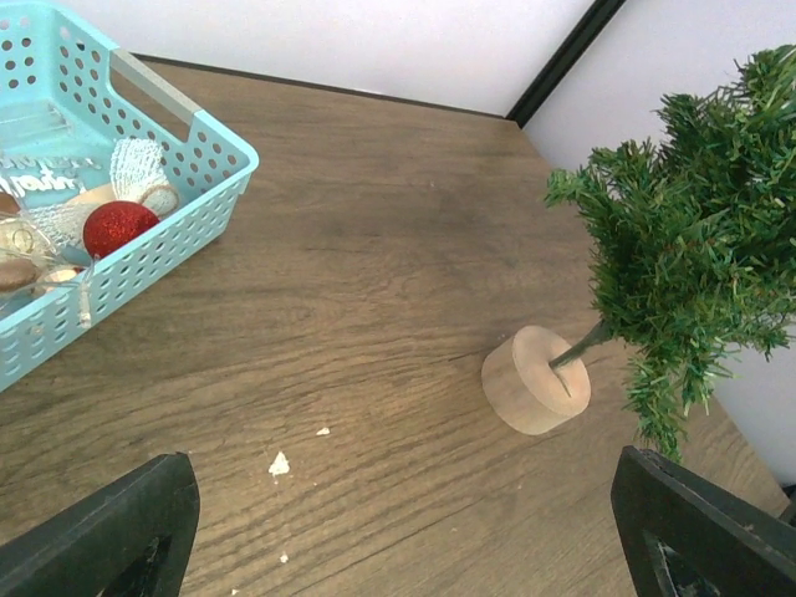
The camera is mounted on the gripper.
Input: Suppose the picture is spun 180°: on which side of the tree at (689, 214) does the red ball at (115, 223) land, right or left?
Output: right
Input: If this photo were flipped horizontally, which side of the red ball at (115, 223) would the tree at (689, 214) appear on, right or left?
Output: left
